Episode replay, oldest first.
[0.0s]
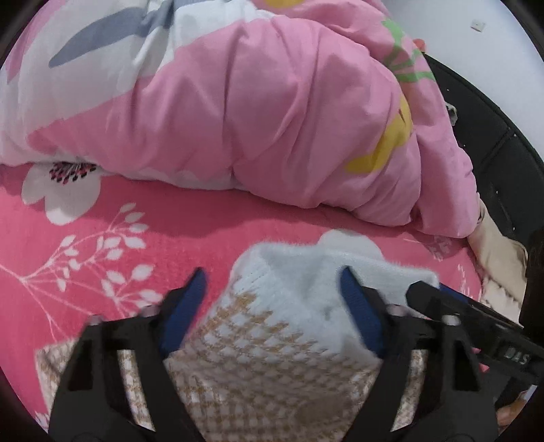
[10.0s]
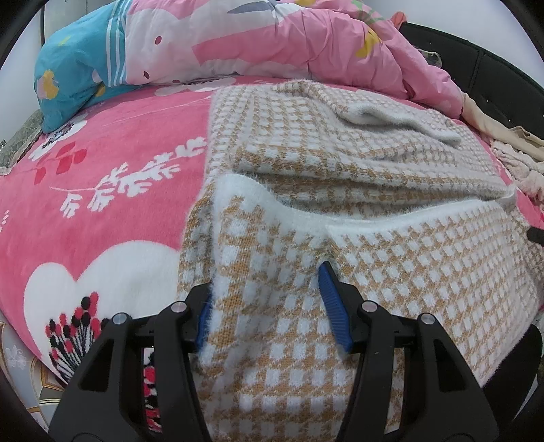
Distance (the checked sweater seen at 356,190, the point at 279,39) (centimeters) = 37
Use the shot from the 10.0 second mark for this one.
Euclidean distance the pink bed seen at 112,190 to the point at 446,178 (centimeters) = 30
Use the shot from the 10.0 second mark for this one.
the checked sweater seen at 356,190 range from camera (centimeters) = 14
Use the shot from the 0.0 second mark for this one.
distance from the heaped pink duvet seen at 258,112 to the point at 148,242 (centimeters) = 15
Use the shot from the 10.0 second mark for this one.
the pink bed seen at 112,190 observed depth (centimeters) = 16
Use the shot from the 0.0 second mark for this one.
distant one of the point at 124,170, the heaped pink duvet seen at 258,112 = point at 124,170
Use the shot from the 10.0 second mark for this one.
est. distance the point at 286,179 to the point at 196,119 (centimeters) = 18
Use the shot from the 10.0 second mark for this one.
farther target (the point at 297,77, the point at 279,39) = point at 297,77
